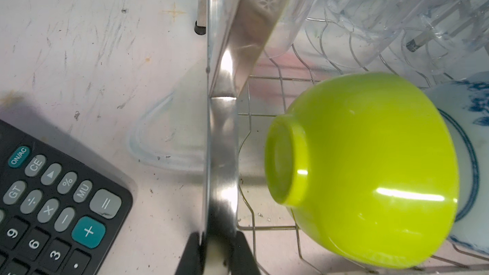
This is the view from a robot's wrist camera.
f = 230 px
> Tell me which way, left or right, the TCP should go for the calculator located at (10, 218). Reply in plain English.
For the calculator located at (10, 218), it's left.
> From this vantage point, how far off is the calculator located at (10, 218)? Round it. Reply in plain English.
The depth is 17 cm.
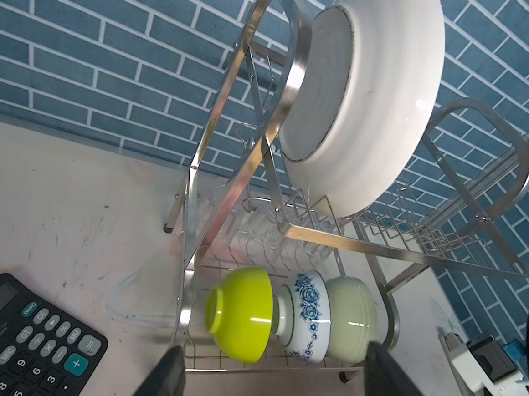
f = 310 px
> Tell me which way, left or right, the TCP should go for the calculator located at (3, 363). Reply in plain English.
For the calculator located at (3, 363), it's left.
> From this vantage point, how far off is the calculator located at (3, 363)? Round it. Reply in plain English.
The depth is 32 cm.
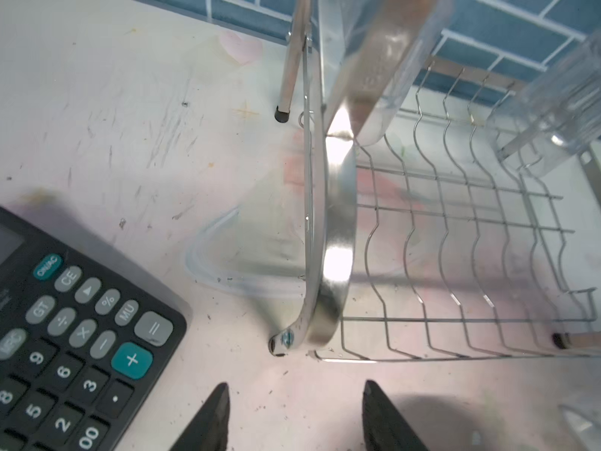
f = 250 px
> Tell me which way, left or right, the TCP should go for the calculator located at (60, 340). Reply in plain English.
For the calculator located at (60, 340), it's left.
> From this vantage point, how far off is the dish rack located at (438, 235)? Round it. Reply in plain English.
The depth is 28 cm.
